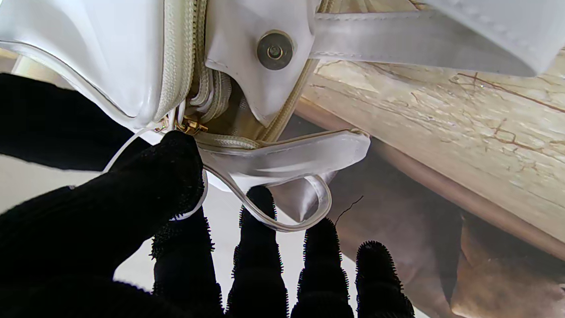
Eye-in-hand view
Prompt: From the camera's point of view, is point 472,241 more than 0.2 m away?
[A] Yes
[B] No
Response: [A]

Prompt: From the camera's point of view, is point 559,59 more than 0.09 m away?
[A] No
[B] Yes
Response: [B]

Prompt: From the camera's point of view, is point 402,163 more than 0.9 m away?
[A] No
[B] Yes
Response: [A]

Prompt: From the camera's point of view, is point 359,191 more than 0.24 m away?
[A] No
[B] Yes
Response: [B]

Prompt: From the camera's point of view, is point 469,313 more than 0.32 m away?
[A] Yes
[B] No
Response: [A]

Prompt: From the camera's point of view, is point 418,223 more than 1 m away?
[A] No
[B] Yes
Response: [A]

